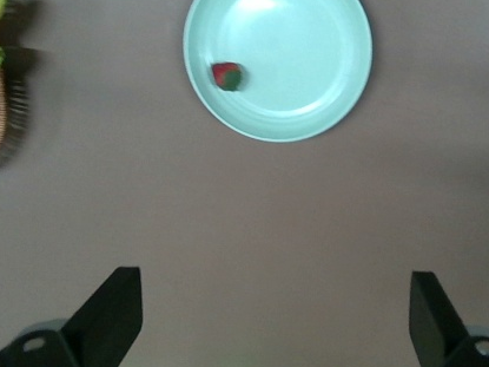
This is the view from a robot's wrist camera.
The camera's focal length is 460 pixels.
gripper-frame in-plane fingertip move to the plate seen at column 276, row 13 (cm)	left by 2.2, up by 15.2
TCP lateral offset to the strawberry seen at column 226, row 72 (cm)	left by 7.4
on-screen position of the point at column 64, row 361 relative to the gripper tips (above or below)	below
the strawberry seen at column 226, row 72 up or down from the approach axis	up
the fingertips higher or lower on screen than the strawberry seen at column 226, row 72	lower
